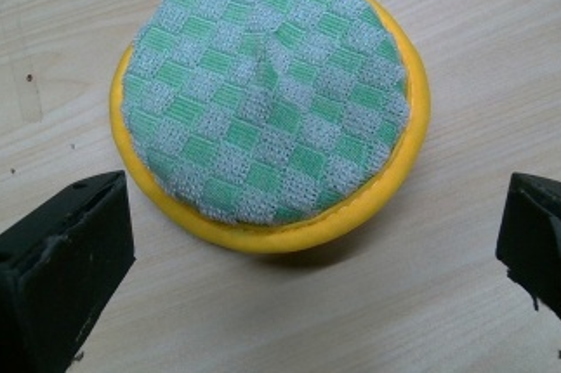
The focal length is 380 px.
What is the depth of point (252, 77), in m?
0.134
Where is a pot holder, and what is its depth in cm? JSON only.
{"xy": [268, 101], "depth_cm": 12.9}
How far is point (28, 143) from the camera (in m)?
0.166
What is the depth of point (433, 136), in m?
0.157
